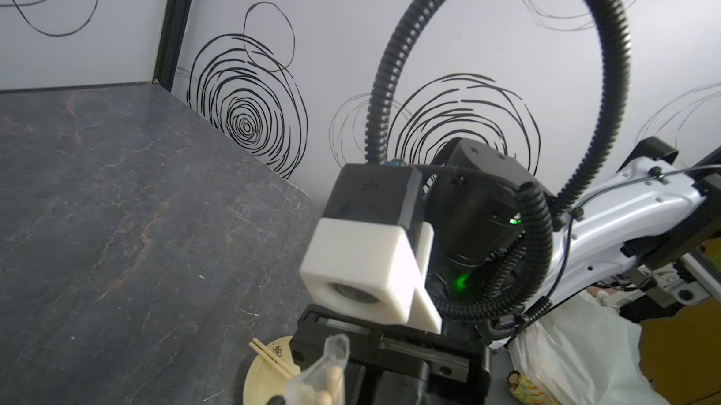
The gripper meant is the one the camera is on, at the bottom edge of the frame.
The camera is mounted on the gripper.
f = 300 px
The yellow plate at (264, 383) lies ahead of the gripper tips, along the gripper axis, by 0.18 m.
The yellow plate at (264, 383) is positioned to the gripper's left.
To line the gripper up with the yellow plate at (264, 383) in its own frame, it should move 0.10 m to the left and 0.22 m down.
